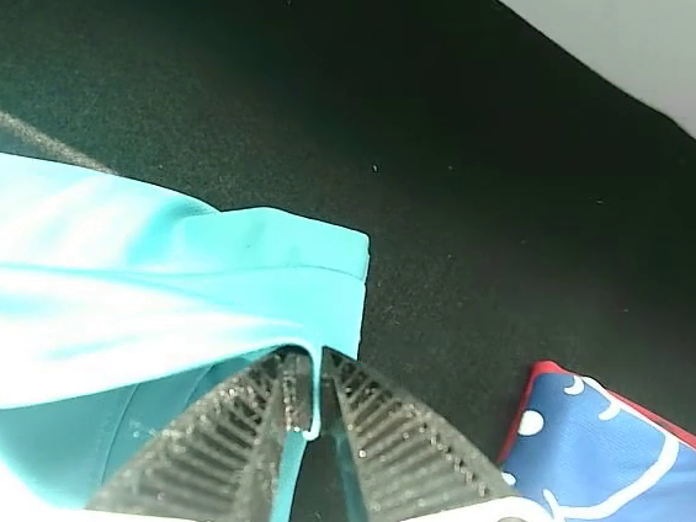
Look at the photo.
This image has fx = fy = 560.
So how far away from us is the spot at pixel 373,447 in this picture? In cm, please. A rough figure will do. Maybe 10 centimeters.
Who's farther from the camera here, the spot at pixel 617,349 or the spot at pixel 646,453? The more distant is the spot at pixel 617,349.
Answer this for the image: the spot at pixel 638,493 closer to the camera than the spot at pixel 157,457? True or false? false
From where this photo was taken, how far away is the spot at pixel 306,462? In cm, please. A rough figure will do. The depth is 22 centimeters.
